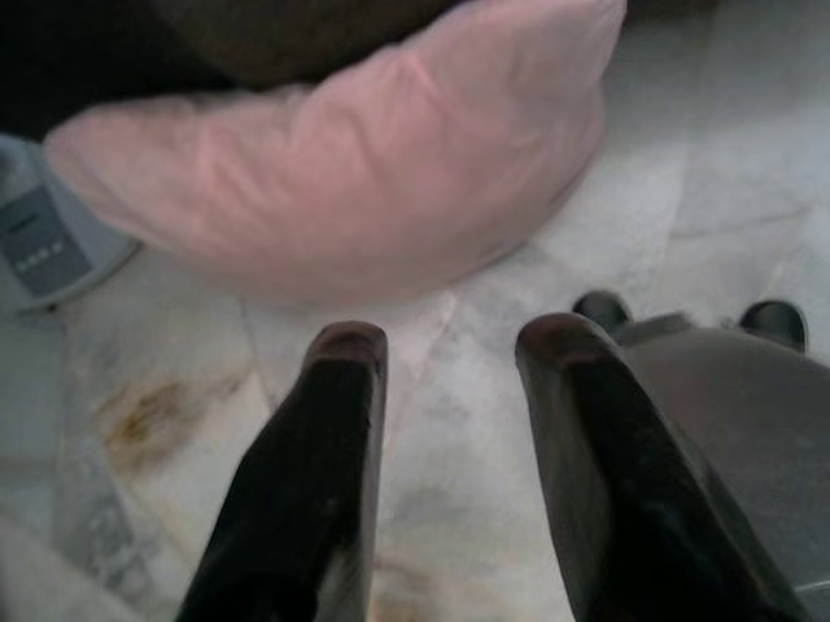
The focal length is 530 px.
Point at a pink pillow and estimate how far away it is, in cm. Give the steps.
Position in the image: (372, 184)
Edges: (134, 235), (600, 103)
Size in the image = sqrt((600 - 134)^2 + (235 - 103)^2) = 484 px
Physical size ≈ 37.6 cm
Depth = focal length * physical size / size in the image = 530 * 37.6 / 484 = 41.2 cm
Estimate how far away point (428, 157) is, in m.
0.370
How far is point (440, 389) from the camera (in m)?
0.655
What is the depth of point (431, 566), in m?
0.654
